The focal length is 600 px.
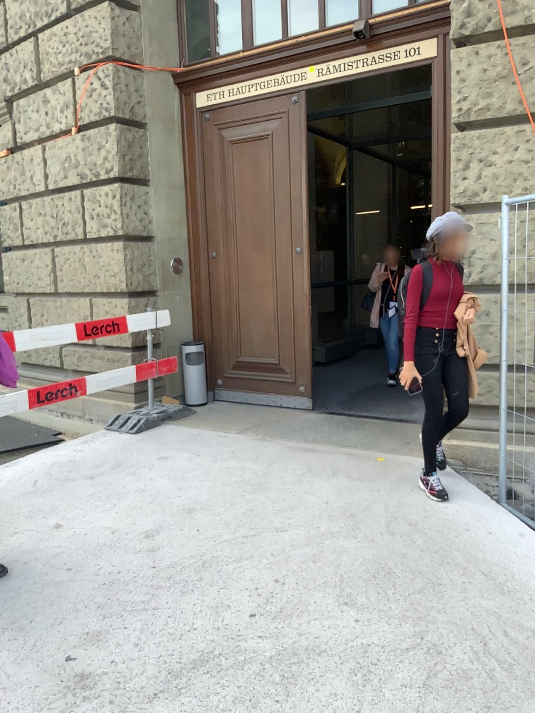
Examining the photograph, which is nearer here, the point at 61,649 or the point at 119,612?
the point at 61,649

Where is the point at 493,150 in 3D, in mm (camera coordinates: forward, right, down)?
(3697, 1389, -1262)

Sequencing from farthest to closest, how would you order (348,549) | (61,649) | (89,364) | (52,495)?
(89,364)
(52,495)
(348,549)
(61,649)

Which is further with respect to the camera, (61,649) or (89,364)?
(89,364)

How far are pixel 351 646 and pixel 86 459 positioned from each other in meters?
2.67

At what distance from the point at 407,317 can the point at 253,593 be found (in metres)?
1.74

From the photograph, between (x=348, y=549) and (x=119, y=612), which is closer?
(x=119, y=612)

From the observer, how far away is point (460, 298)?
347 centimetres

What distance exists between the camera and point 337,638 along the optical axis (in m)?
2.30

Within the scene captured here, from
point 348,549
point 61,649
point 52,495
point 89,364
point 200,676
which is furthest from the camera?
point 89,364

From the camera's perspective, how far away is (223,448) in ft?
14.8

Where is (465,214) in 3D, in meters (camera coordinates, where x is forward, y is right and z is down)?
(3.78, 1.24, -0.88)

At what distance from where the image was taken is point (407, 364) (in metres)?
3.41

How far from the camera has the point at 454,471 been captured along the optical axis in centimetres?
386

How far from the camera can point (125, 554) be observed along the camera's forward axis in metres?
3.00

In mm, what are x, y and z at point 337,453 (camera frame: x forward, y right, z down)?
(4277, 491, 713)

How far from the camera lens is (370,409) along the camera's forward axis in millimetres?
4977

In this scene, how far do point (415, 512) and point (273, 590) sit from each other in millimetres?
1060

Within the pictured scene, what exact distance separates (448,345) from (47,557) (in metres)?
2.46

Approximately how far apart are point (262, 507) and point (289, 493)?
25 cm

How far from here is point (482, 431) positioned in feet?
13.1

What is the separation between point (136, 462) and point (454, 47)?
3.44m

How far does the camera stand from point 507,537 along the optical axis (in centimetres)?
302
